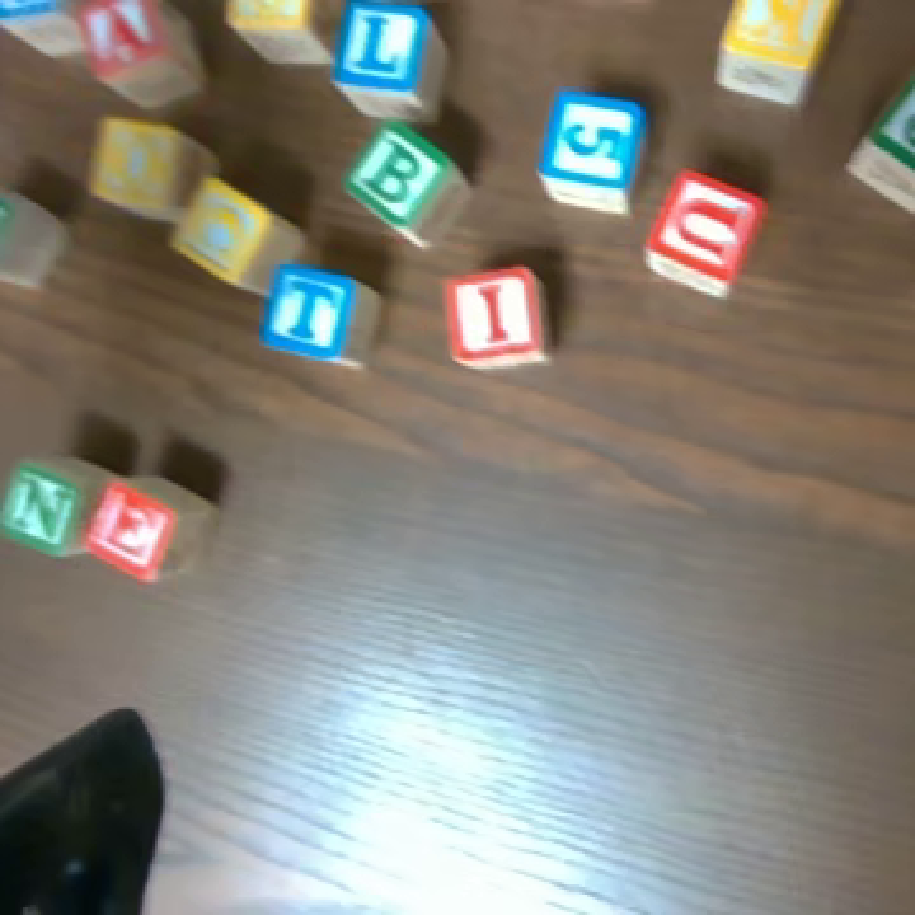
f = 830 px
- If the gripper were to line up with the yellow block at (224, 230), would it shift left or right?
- For the yellow block at (224, 230), it's left.
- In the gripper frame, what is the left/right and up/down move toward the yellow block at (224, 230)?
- Shift 4.5 inches to the left and 0.8 inches up.
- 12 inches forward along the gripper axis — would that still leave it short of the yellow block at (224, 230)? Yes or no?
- no
